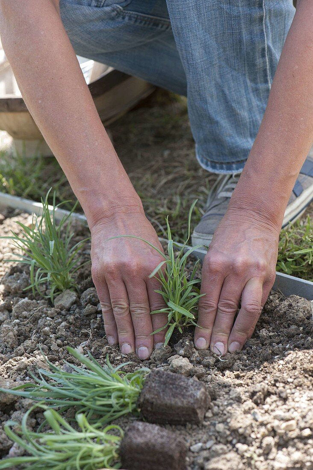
From the camera, how far is the grass-like plant seen at (177,282)?
79.6 centimeters
Depth to the compressed soil cube seen at (172,399), please.
68.5 centimeters
What depth would a depth sensor at the camera report for point (42,350)?
82.3 centimeters
Estimate the distance between the camera and point (307,90).
80.0 centimeters
